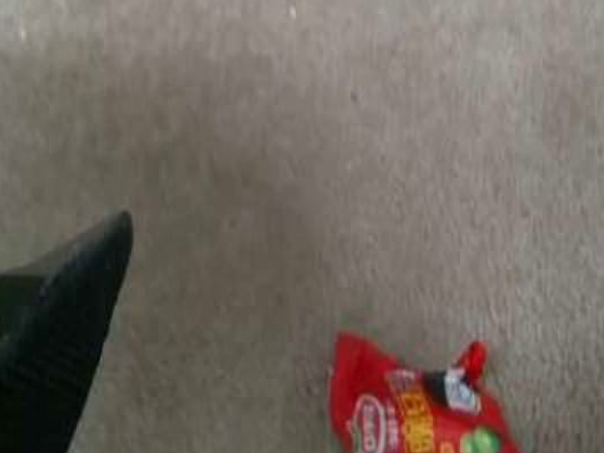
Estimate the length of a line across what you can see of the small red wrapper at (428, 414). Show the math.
Physical size ≈ 6.9 cm
Edge pixels: (329, 407), (506, 420)
Size in the image = √((506 − 329)² + (420 − 407)²) = 177 px
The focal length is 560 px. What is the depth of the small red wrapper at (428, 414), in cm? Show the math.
Depth = focal length × physical size ÷ size in the image = 560 × 6.9 ÷ 177 = 21.8 cm
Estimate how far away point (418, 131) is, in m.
0.27
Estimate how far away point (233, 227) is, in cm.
26.7
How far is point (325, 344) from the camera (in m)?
0.24
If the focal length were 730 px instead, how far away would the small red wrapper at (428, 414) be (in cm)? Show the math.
Depth = focal length × physical size ÷ size in the image = 730 × 6.9 ÷ 177 = 28.5 cm
